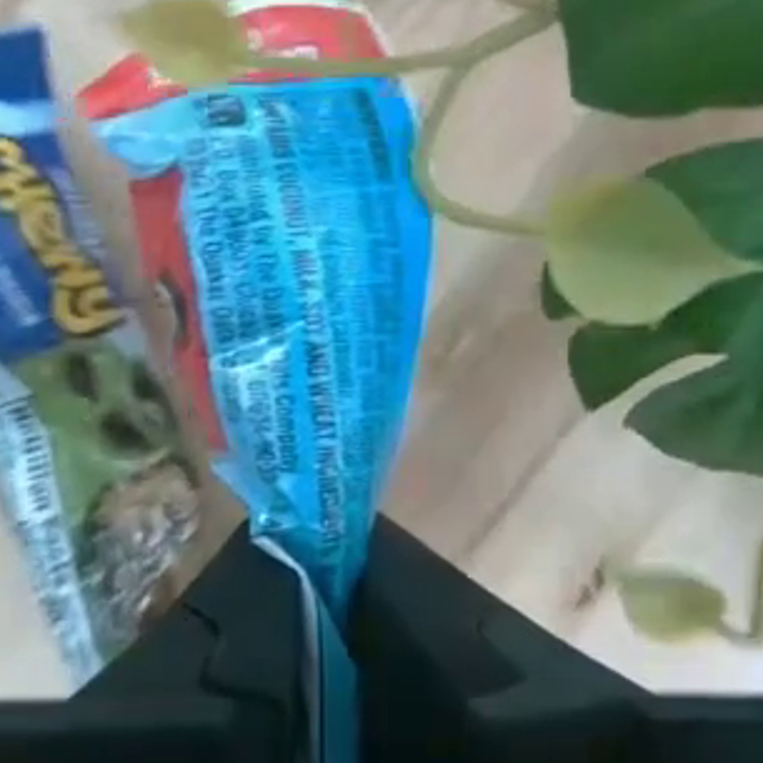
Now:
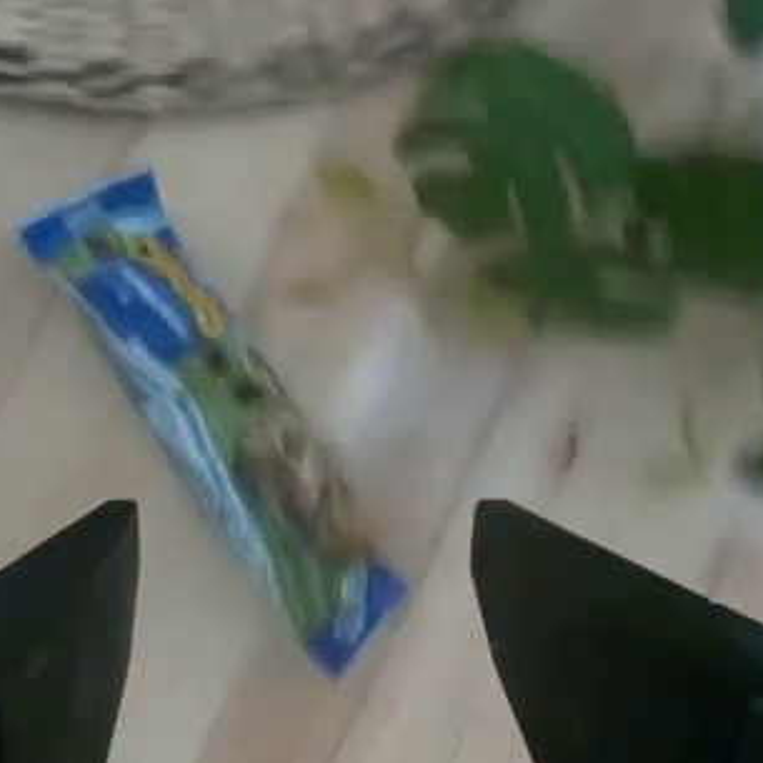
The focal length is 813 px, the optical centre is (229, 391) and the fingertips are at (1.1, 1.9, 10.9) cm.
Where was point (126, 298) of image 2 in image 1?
out of view
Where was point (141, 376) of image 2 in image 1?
out of view
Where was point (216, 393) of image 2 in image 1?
[74, 422]
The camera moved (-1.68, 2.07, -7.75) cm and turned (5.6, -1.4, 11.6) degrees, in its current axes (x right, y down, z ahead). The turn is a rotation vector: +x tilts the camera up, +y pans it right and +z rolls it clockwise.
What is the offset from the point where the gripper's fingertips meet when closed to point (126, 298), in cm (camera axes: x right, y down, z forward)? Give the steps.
Same point in image 1: out of view, so can't triangulate
Depth ~ 21.5 cm
Right of the camera = (x - centre x) * depth / focal length = (126 - 229) * 21.5 / 813 = -2.7 cm
Down from the camera = (y - centre y) * depth / focal length = (298 - 391) * 21.5 / 813 = -2.5 cm
From the fingertips = (right, down, depth) - fingertips = (-2.7, -2.5, 21.5) - (1.1, 1.9, 10.9) = (-3.8, -4.4, 10.6) cm
Between the fingers? no
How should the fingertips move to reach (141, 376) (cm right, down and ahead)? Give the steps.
Same point in image 1: out of view, so can't triangulate
Depth ~ 21.8 cm
Right of the camera = (x - centre x) * depth / focal length = (141 - 229) * 21.8 / 813 = -2.4 cm
Down from the camera = (y - centre y) * depth / focal length = (376 - 391) * 21.8 / 813 = -0.4 cm
From the fingertips = (right, down, depth) - fingertips = (-2.4, -0.4, 21.8) - (1.1, 1.9, 10.9) = (-3.5, -2.3, 10.9) cm
Between the fingers? no
